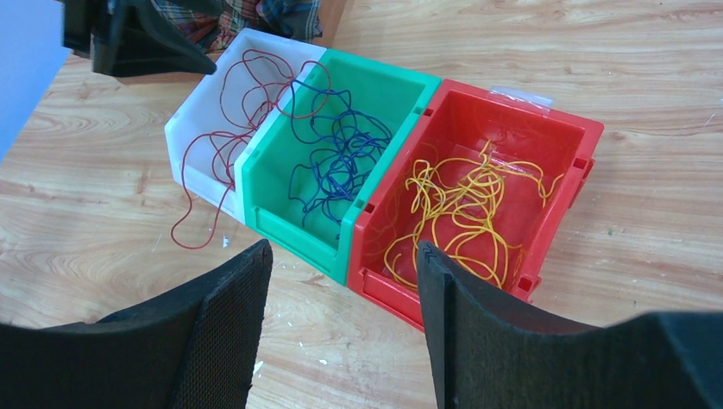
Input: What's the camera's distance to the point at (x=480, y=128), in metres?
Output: Depth: 0.304 m.
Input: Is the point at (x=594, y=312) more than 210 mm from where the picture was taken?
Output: Yes.
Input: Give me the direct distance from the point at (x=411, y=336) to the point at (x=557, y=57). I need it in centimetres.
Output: My estimate is 30.3 cm.
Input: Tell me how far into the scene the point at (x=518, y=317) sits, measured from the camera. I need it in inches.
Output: 2.9 in or so.
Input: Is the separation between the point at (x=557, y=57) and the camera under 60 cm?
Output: Yes.
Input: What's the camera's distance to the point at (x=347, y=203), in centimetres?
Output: About 35.9 cm.
